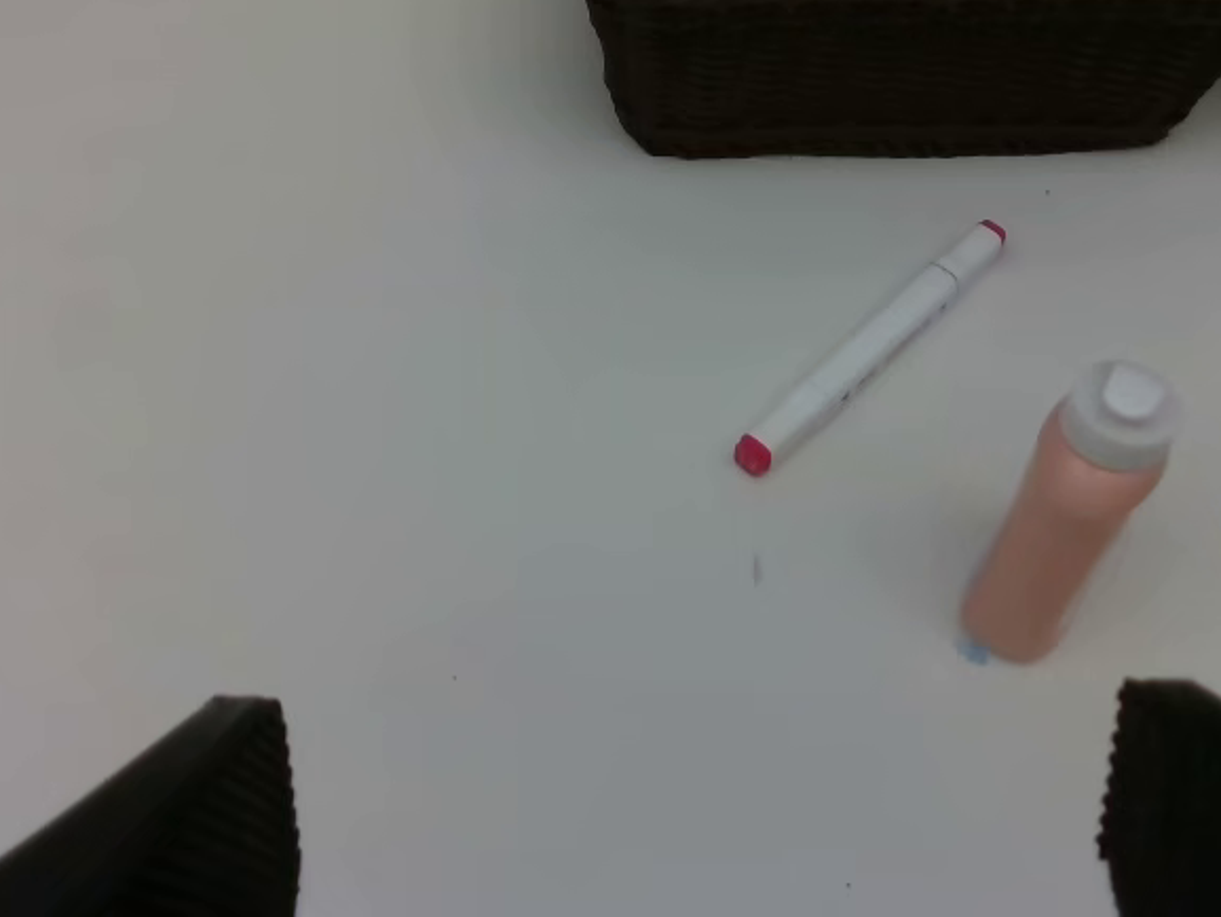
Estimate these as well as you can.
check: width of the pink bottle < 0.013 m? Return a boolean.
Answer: False
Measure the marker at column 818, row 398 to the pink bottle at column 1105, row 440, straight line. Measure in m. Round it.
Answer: 0.14 m.
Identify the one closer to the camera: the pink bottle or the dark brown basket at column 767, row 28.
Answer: The pink bottle.
